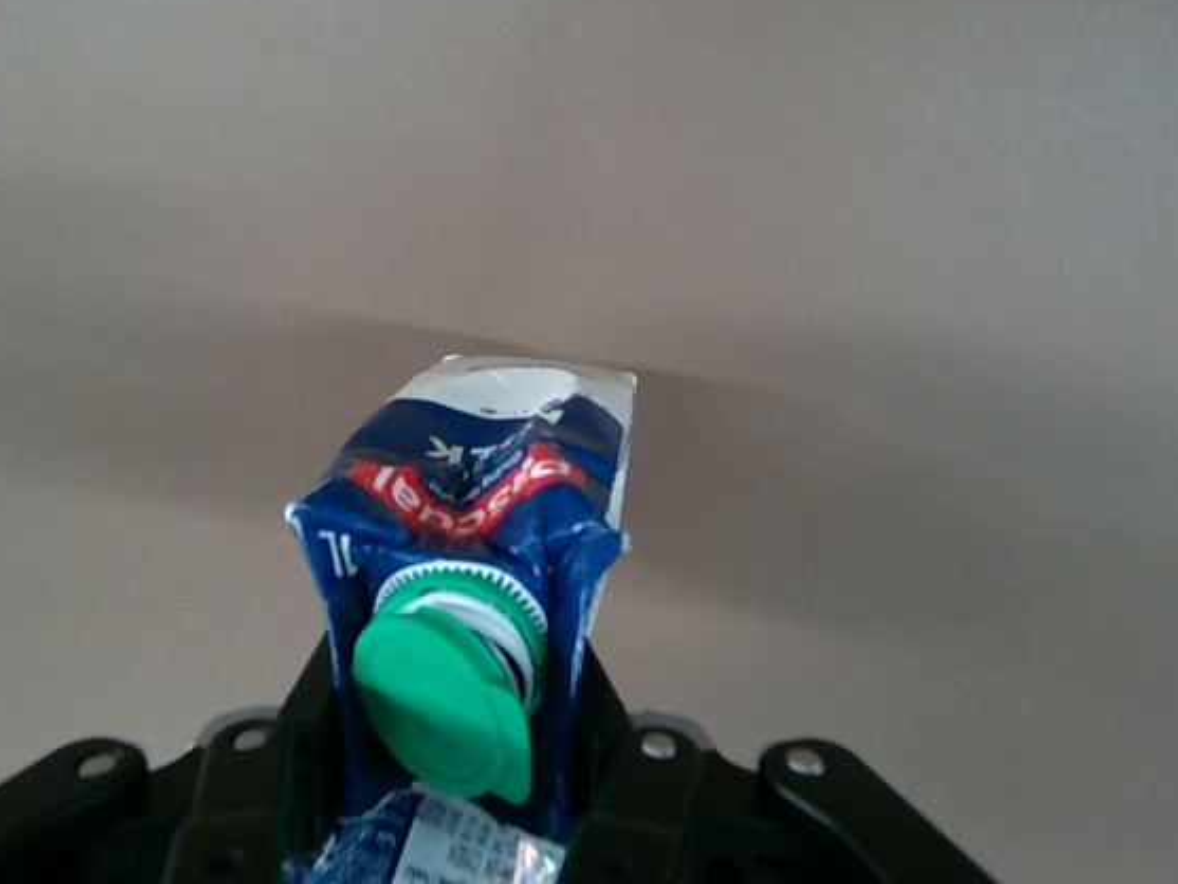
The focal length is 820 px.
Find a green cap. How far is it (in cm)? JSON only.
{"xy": [445, 705], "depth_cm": 13.4}
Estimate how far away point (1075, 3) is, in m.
0.313
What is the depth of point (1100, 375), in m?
0.352
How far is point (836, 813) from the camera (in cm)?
9.9
